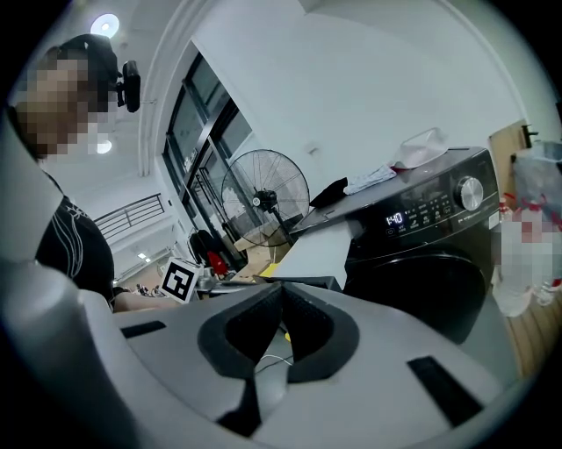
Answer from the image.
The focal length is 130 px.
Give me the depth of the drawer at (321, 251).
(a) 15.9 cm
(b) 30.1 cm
b
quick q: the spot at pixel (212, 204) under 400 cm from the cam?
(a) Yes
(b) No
a
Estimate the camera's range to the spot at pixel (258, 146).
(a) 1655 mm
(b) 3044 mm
a
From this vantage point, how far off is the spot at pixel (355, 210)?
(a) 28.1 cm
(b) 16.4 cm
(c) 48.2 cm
a
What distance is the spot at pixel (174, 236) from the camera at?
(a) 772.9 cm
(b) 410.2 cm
b
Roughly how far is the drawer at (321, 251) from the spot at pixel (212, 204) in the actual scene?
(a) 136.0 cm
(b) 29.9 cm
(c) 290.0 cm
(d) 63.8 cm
c
